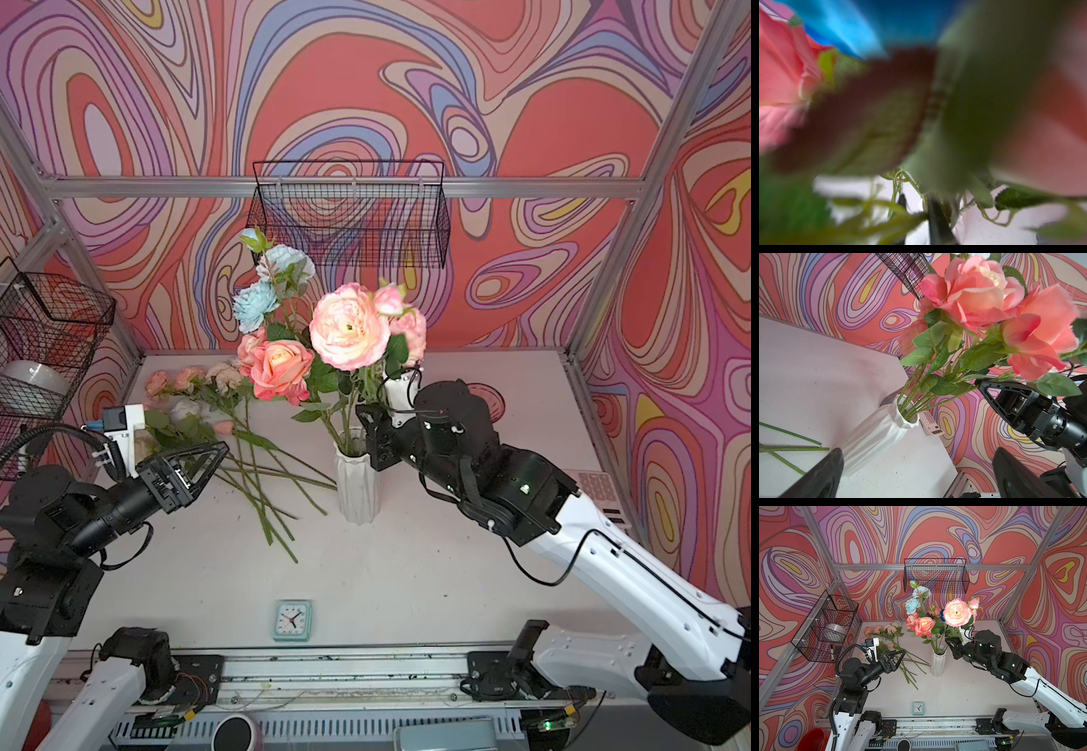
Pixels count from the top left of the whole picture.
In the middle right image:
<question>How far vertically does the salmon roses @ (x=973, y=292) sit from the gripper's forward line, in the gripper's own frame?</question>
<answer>up 8.5 cm</answer>
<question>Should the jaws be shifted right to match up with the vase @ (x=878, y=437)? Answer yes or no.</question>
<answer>no</answer>
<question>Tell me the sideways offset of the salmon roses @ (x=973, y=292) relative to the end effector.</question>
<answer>right 4.8 cm</answer>
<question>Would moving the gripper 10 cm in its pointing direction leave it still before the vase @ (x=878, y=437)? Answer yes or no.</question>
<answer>yes</answer>
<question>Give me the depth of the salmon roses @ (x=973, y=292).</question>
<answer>about 12.9 cm</answer>
